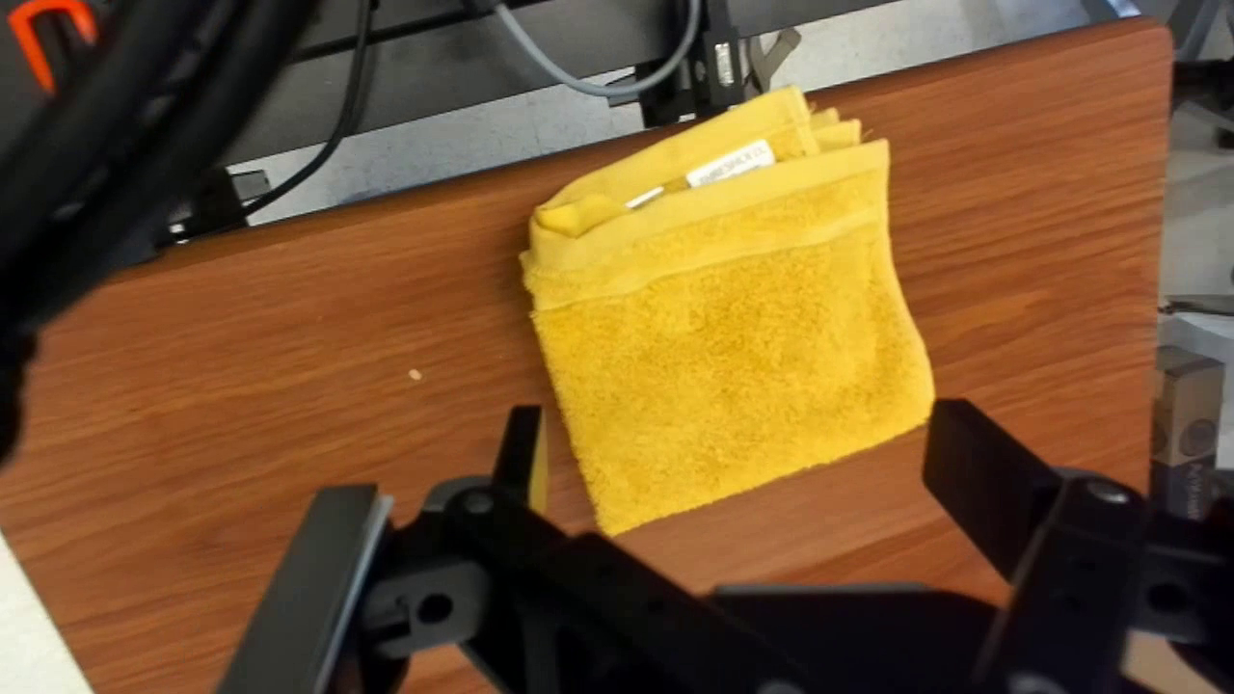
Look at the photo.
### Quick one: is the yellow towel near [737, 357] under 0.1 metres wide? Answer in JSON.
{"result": false}

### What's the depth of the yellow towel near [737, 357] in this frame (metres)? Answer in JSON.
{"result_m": 0.346}

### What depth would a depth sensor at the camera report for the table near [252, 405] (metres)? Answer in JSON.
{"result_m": 0.318}

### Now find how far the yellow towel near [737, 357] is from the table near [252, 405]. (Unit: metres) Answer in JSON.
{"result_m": 0.225}

